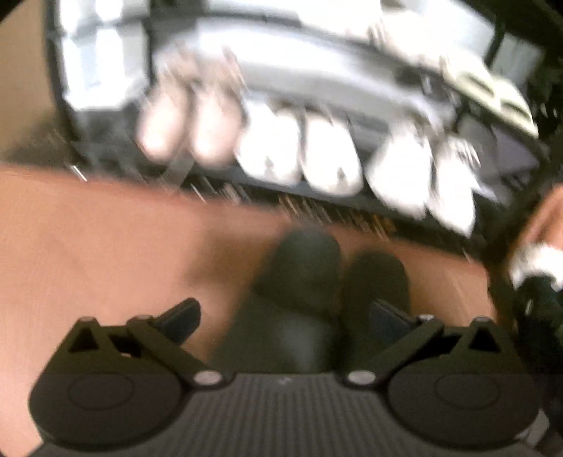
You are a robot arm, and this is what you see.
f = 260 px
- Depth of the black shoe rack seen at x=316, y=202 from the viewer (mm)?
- 354 millimetres
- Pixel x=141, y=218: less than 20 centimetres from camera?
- no
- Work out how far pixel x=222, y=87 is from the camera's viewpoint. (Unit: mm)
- 355 millimetres
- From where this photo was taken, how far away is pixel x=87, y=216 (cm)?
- 32.1 centimetres
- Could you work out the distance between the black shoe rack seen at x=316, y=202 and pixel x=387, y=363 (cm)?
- 30.3 centimetres
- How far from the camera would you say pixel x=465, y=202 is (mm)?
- 343 millimetres
